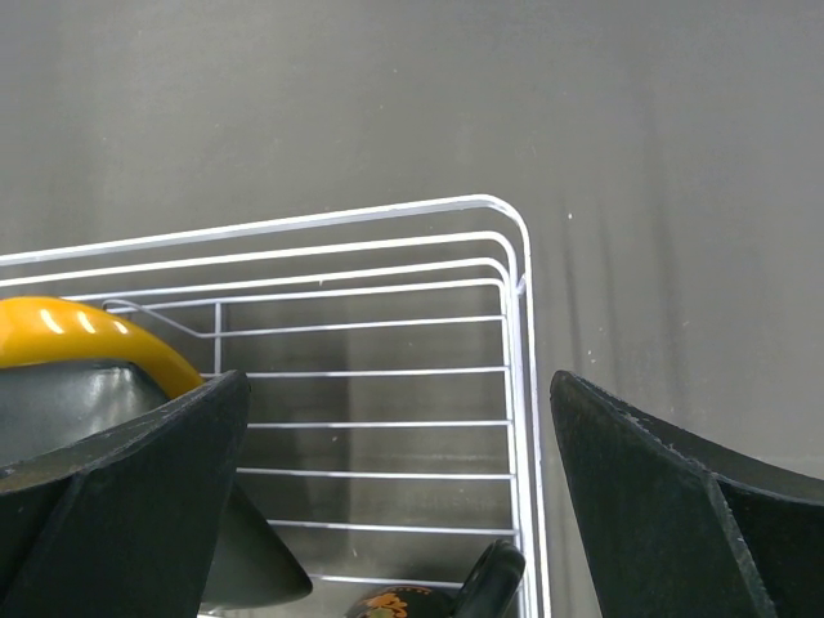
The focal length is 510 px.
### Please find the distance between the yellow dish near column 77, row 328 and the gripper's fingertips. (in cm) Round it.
20 centimeters

